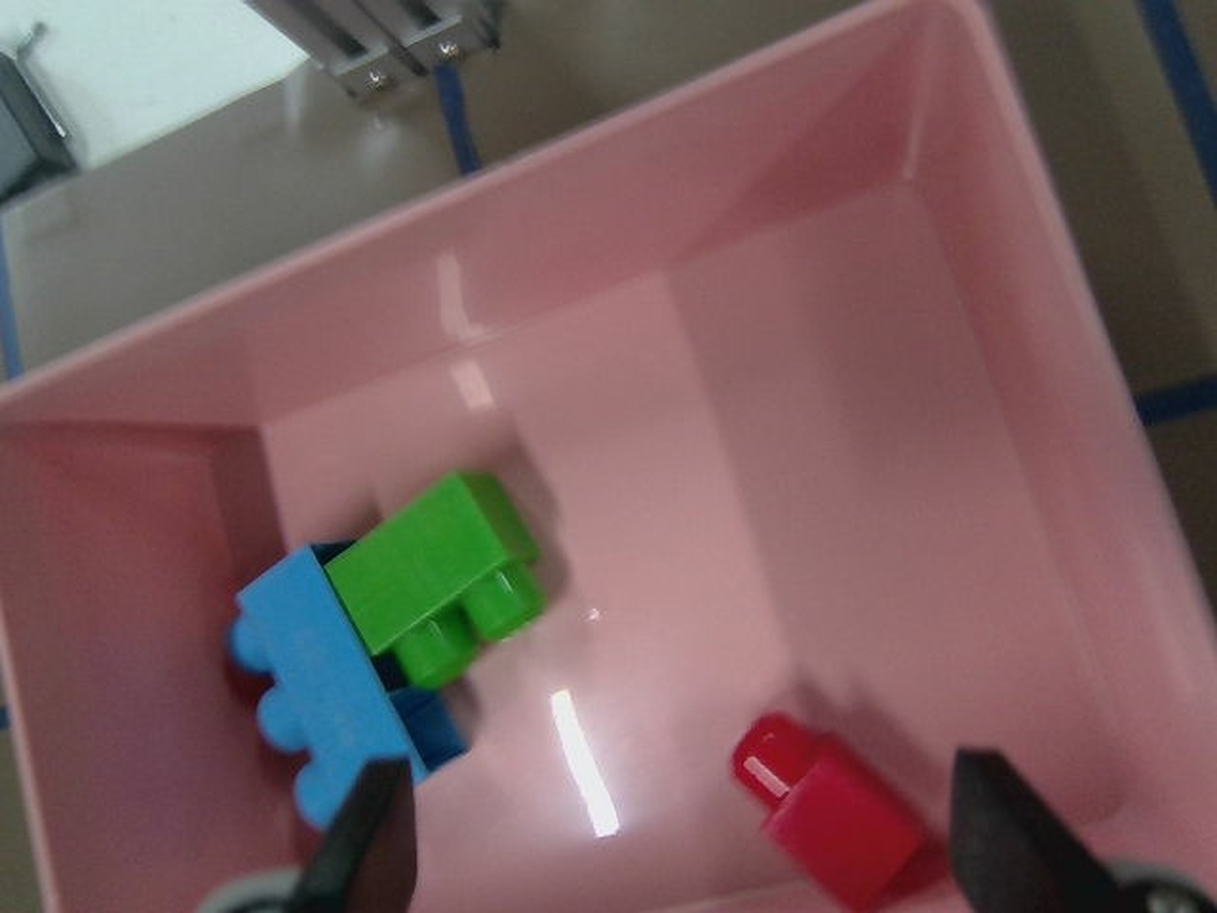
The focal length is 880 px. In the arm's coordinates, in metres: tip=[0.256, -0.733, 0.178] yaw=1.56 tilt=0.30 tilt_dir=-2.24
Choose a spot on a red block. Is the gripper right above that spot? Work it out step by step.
Red block: pixel (839, 818)
Going straight down, the gripper lands at: (759, 644)
Error right in the picture ≈ 0.028 m
Error up in the picture ≈ -0.047 m
Picture right, in the arm's axes = (cos(yaw), sin(yaw)) = (cos(1.56), sin(1.56)) = (0.011, 1.000)
Picture up, in the arm's axes = (-sin(yaw), cos(yaw)) = (-1.000, 0.011)
Move = error right × picture right + error up × picture up = 0.028 × (0.011, 1.000) + (-0.047) × (-1.000, 0.011) = (0.047, 0.027) m
Goal = tip + move = (0.256, -0.733) + (0.047, 0.027) = (0.303, -0.706) m
Distance to move = √(0.047² + 0.027²) = 0.054 m
Lined up (within 0.02 m)? 0.054 ≥ 0.02, so no
